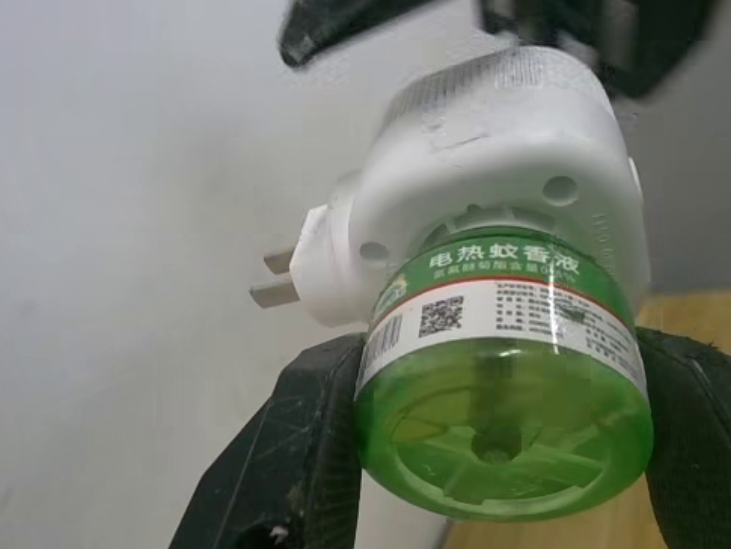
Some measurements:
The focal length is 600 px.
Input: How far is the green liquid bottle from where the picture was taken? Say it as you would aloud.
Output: Seven centimetres.
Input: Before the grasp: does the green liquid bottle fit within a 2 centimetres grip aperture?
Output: No.
